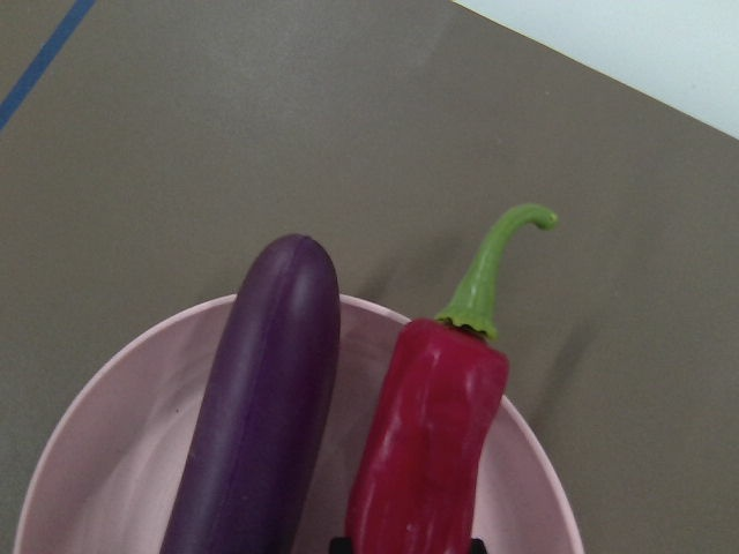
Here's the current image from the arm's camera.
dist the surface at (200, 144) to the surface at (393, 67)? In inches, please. ~3.8 in.
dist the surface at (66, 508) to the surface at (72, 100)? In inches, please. ~7.5 in.
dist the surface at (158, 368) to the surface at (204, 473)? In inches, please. ~2.6 in.
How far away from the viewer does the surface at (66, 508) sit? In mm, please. ~208 mm.
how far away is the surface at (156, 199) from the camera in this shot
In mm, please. ~250 mm.
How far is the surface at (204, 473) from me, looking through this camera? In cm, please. ~16.1 cm.
